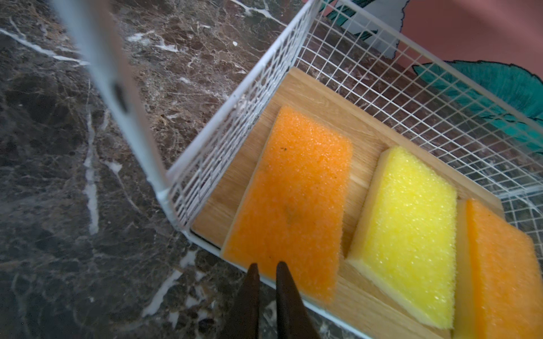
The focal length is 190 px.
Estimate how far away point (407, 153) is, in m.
0.179
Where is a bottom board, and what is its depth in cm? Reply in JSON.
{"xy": [362, 306], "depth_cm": 13.1}
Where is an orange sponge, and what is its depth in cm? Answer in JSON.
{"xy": [289, 217], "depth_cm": 12.1}
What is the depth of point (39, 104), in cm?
13.6
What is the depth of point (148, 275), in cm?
11.6
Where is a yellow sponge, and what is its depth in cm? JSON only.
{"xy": [402, 246], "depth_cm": 13.5}
